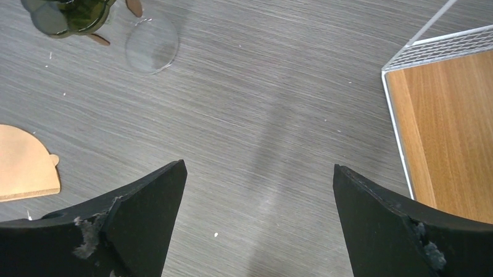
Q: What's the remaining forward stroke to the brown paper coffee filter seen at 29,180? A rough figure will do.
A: 117mm
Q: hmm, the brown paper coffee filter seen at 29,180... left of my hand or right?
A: left
